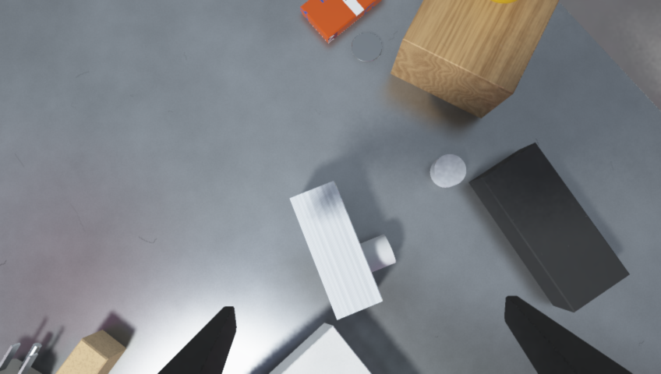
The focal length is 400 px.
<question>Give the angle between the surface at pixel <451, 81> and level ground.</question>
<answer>90°.</answer>
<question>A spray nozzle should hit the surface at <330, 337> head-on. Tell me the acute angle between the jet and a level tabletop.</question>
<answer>76°.</answer>
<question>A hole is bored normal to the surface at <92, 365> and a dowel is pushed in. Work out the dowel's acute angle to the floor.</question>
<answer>90°.</answer>
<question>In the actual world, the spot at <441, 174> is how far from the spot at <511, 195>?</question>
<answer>4 cm.</answer>
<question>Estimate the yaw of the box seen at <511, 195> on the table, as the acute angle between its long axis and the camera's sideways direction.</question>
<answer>57°.</answer>
